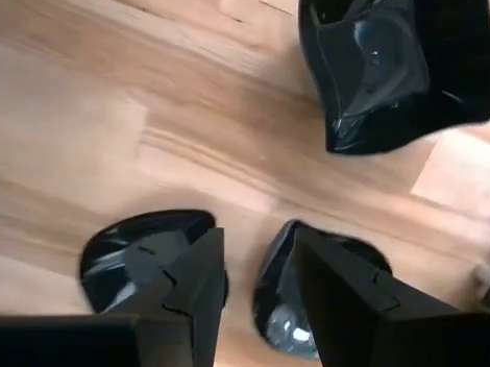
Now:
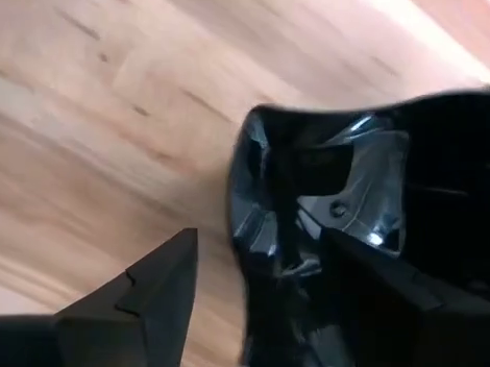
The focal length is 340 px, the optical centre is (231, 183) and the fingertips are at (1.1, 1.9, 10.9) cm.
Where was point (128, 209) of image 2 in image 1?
[239, 86]
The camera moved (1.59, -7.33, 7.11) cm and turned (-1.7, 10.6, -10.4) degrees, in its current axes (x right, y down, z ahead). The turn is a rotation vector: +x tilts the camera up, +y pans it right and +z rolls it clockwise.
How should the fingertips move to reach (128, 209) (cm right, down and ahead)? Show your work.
Same point in image 1: (239, 86)
Lens distortion: small
Without the rotation = (239, 86) rotated by (1.7, -10.6, 10.4) degrees = (195, 72)
Shift in y = 72 - 209 = -137 px
Pixels from centre = 72 - 183 = -111 px
Depth = (focal length · move down - pixels from centre · move ahead) / shift = (340 · (-7.33) - (-111) · 7.11) / (-137) = (-2492.2 - (-789.21)) / (-137) = -1702.99 / (-137) = 12.4 cm
Right of the camera = (x - centre x) · depth / focal length = (128 - 231) · 12.4 / 340 = -3.8 cm
Down from the camera = (y - centre y) · depth / focal length = (209 - 183) · 12.4 / 340 = 0.9 cm
From the fingertips = (right, down, depth) - fingertips = (-3.8, 0.9, 12.4) - (1.1, 1.9, 10.9) = (-4.9, -1.0, 1.5) cm
If I closed now, would that point be between the fingertips? no
